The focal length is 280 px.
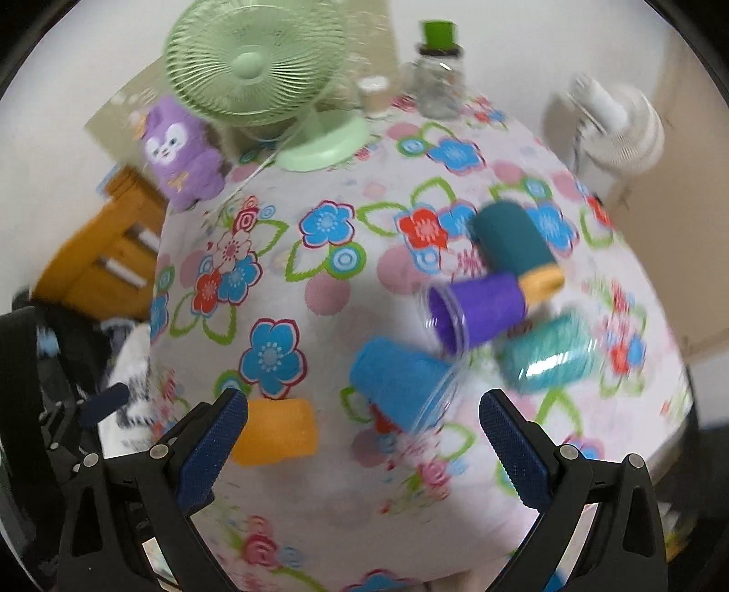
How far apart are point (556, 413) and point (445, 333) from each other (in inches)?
5.71

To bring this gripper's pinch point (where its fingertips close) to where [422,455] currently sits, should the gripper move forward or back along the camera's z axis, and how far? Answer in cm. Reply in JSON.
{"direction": "forward", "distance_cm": 10.3}

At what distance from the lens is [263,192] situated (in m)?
0.406

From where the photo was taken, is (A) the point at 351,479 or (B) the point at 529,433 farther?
(A) the point at 351,479

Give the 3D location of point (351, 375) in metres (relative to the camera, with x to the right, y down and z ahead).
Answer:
(-0.009, 0.054, 0.231)

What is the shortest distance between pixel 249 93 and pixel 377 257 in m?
0.252

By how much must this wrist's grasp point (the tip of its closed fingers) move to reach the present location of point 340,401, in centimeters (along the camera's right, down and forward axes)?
(-2.3, 5.2, 13.7)

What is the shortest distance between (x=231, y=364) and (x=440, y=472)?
0.846ft

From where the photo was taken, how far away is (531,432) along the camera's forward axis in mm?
75

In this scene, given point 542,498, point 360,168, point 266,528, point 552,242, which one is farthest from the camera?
point 360,168

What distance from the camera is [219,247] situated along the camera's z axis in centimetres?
38.0

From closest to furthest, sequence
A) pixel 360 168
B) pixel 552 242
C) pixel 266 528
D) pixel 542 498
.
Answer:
pixel 542 498, pixel 266 528, pixel 552 242, pixel 360 168

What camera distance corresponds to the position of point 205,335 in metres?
0.328

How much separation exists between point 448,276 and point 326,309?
13.7 centimetres

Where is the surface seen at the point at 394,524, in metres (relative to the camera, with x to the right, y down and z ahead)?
(0.031, 0.203, 0.210)

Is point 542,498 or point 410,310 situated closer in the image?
point 542,498

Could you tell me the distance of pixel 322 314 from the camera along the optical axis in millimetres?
304

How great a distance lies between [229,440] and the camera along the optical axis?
93mm

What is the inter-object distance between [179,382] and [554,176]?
2.006ft

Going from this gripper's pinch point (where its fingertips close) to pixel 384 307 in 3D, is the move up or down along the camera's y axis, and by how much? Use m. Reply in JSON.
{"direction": "up", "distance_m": 0.041}

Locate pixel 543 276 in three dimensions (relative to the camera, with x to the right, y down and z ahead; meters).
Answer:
(0.163, -0.032, 0.213)

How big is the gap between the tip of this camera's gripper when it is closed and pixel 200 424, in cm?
7.5

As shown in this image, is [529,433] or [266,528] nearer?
[529,433]

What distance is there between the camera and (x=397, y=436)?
0.798 ft

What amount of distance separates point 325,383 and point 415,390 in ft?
0.367

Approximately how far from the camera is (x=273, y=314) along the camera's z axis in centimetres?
31.7

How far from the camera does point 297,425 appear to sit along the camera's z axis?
8.54 inches
